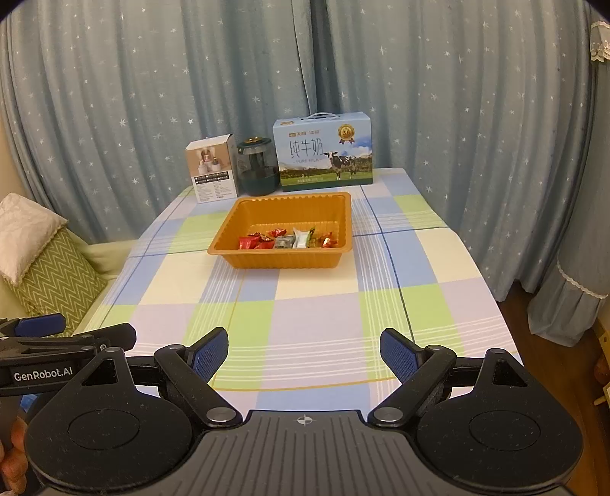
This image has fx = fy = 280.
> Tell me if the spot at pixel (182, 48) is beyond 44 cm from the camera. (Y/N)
Y
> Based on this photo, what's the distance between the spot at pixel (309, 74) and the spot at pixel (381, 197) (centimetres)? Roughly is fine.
Around 46 cm, point to point.
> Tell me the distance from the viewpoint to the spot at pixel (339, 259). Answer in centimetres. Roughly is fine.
About 53 cm from the camera.
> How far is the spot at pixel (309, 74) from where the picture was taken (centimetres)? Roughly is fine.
I'd say 76 cm.
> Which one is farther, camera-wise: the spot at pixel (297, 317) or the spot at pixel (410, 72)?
The more distant is the spot at pixel (410, 72).
